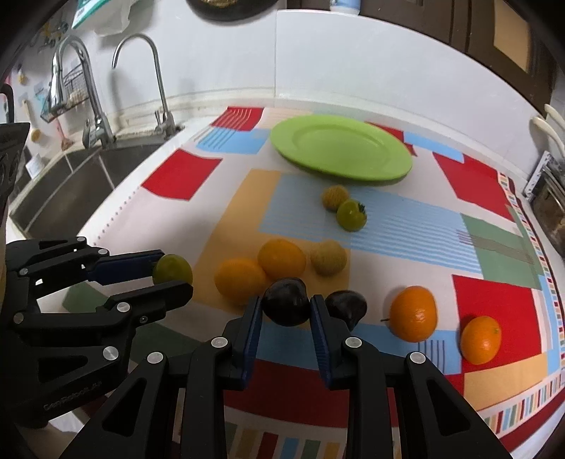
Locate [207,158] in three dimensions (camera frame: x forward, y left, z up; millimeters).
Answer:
(284, 114, 123)

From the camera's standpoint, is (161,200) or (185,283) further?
(161,200)

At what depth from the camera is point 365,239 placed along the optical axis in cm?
19.5

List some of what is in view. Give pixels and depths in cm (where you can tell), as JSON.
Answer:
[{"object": "green plate", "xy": [341, 150], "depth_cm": 29.8}, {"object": "sink", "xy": [70, 183]}, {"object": "colourful patterned mat", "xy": [176, 177], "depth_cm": 25.0}, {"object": "pale round fruit", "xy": [328, 261], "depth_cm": 15.9}, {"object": "small yellow fruit", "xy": [334, 197], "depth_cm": 20.4}, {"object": "dark plum", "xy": [286, 302], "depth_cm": 11.2}]

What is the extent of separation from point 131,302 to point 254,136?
0.32 m

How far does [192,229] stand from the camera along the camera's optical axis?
0.652 feet

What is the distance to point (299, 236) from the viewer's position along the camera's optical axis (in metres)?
0.20

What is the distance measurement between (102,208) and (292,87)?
407mm

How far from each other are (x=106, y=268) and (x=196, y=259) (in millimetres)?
86

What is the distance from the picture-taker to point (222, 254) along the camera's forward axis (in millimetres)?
181

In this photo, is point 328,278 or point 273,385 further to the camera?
point 328,278

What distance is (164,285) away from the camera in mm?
104

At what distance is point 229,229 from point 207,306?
7.7 centimetres

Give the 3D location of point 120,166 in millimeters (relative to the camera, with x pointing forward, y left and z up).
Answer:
(446, 458, 213)

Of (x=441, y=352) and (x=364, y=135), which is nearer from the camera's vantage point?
(x=441, y=352)

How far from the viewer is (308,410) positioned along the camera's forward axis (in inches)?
4.19

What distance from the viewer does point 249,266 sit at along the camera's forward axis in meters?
0.14

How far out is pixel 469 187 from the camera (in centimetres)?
27.5
